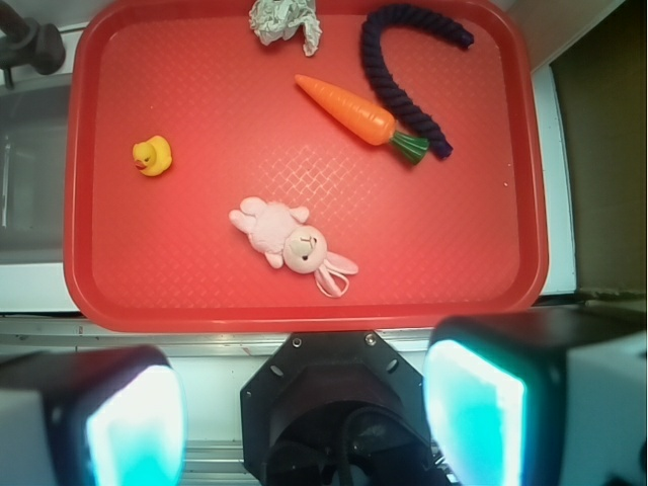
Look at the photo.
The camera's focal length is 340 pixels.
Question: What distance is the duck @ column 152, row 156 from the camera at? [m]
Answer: 0.270

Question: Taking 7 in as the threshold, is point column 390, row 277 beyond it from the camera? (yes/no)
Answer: Yes

